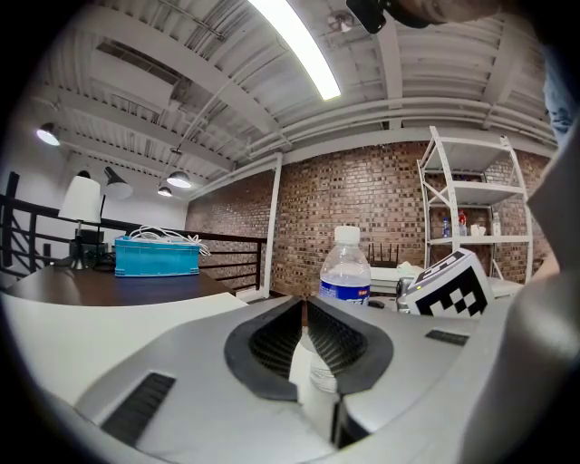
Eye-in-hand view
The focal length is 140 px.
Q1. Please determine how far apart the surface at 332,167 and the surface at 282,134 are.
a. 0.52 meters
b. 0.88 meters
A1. b

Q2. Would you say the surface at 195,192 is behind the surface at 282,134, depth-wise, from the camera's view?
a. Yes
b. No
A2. a

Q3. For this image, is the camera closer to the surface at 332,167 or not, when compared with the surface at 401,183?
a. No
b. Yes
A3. a

